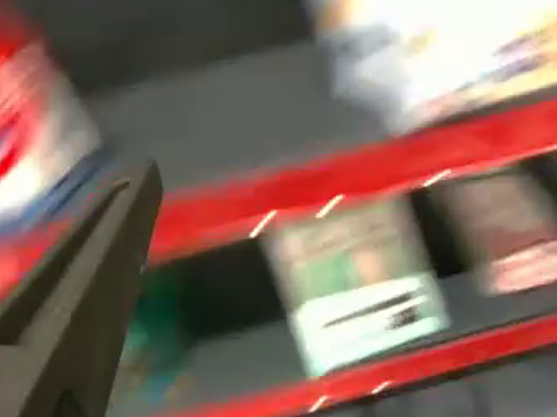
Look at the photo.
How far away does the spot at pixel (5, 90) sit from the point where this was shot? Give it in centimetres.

I'd say 34.3 centimetres.

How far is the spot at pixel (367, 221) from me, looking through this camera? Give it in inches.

About 27.0 inches.

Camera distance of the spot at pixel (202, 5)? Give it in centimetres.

The camera is 53.5 centimetres from the spot at pixel (202, 5).

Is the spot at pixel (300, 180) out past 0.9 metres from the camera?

no

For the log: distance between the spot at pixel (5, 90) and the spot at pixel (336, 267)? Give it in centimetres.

The distance is about 43.7 centimetres.

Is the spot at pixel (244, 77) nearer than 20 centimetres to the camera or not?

no

